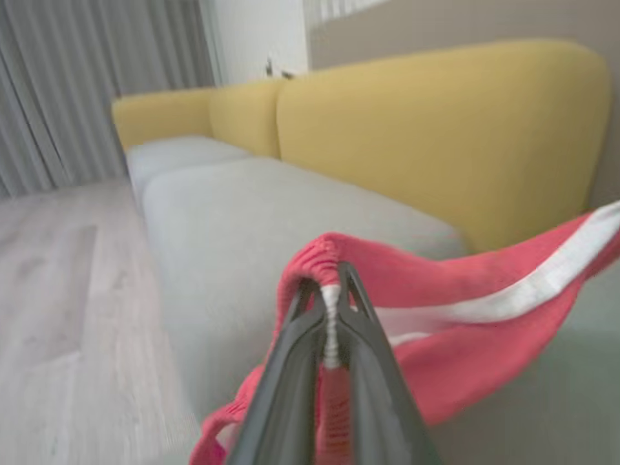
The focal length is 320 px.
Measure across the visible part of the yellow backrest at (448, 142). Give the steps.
Physical size: about 41.0 cm
Edges: (436, 52), (460, 230)
Size in pixels = sqrt((460 - 436)^2 + (230 - 52)^2) = 180 px
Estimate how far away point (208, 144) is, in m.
1.852
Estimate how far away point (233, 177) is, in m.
1.019
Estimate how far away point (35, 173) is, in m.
2.539
